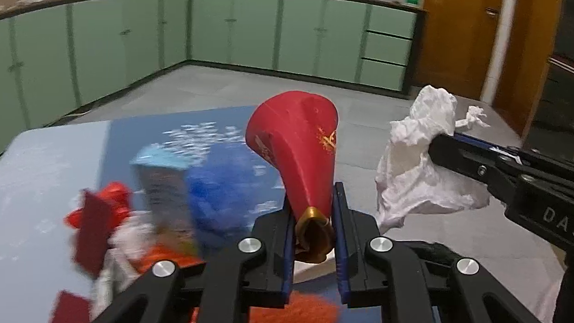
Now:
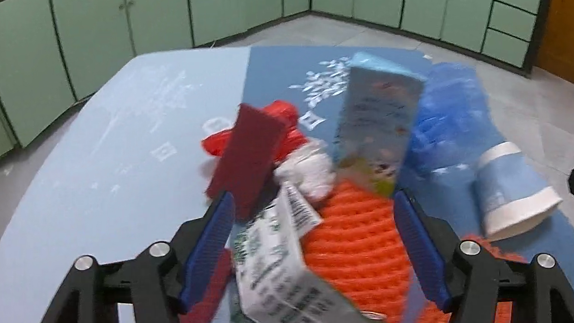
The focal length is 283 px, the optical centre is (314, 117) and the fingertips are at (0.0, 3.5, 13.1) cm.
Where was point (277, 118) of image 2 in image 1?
[107, 200]
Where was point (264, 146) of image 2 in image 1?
[101, 223]
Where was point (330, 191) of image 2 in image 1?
[145, 253]
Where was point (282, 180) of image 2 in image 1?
[111, 249]
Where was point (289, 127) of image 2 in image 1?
[118, 205]
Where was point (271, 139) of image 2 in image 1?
[105, 217]
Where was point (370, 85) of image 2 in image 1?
[152, 175]
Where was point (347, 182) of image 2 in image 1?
[158, 245]
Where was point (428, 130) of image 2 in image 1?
[210, 201]
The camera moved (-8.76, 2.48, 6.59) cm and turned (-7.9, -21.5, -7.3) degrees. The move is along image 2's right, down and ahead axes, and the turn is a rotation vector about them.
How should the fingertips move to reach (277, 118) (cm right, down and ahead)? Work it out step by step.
In image 1: (107, 200)
Lens distortion: too large to triangulate
Depth ≈ 21.3 cm
Right of the camera = (x − centre x) × depth ÷ focal length = (277 − 314) × 21.3 ÷ 283 = -2.8 cm
Down from the camera = (y − centre y) × depth ÷ focal length = (118 − 117) × 21.3 ÷ 283 = 0.1 cm
From the fingertips = (right, down, depth) − fingertips = (-2.8, 0.1, 21.3) − (0.0, 3.5, 13.1) = (-2.8, -3.4, 8.2) cm
If I closed now, would that point be between the fingertips? no
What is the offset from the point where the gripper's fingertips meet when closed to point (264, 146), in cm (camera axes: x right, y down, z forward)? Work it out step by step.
In image 1: (101, 223)
Lens distortion: too large to triangulate
Depth ≈ 21.1 cm
Right of the camera = (x − centre x) × depth ÷ focal length = (264 − 314) × 21.1 ÷ 283 = -3.7 cm
Down from the camera = (y − centre y) × depth ÷ focal length = (146 − 117) × 21.1 ÷ 283 = 2.2 cm
From the fingertips = (right, down, depth) − fingertips = (-3.7, 2.2, 21.1) − (0.0, 3.5, 13.1) = (-3.7, -1.3, 8.0) cm
If I closed now, would that point be between the fingertips? no
